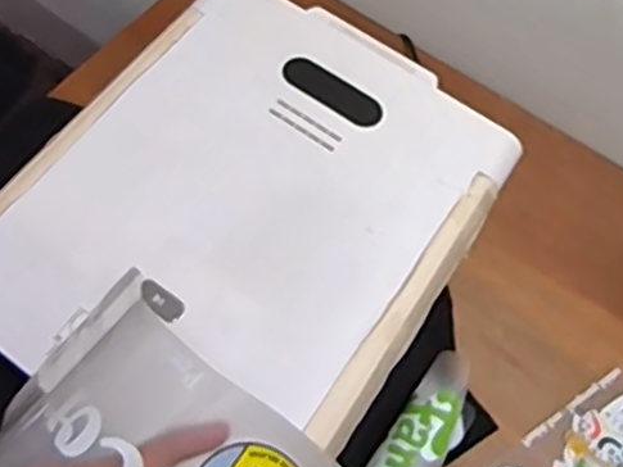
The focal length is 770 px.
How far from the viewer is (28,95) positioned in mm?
1167

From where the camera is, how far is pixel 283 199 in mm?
778

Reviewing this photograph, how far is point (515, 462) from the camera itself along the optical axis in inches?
35.29

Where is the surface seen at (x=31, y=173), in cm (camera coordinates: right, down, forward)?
(-28.0, -6.0, 74.8)

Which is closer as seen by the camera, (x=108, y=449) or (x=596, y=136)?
(x=108, y=449)

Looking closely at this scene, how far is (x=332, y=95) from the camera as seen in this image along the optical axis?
0.846 meters

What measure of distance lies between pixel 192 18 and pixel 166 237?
0.913 ft

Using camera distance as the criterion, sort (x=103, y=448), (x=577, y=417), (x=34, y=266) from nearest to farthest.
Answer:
(x=103, y=448)
(x=34, y=266)
(x=577, y=417)

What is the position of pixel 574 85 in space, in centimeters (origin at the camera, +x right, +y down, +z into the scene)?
(36.0, -20.8, 108.4)

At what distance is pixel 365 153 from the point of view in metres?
0.819

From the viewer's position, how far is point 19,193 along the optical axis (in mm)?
734

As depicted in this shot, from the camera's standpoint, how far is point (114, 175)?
75.3cm

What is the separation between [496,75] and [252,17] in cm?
45.1

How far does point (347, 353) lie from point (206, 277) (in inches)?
5.87

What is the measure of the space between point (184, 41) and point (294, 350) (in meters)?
0.359

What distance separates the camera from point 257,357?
28.63 inches

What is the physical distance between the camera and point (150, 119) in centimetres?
78.8

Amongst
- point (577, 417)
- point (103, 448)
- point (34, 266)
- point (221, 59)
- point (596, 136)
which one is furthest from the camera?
point (596, 136)

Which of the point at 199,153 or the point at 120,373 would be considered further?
the point at 199,153

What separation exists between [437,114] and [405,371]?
0.282m

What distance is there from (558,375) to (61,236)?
587 mm

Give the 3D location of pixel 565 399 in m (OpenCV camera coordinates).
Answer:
(0.284, 0.183, 0.933)

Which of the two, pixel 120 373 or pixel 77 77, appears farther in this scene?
pixel 77 77
